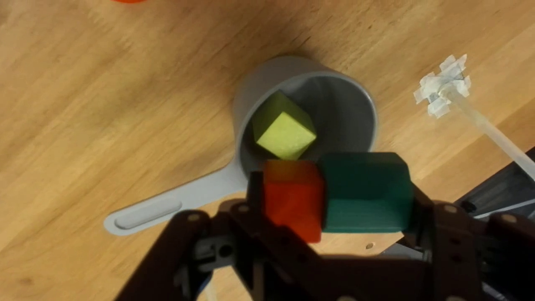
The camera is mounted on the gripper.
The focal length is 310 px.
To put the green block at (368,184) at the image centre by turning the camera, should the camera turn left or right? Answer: Right
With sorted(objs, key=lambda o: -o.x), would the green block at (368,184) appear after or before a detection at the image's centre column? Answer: Before
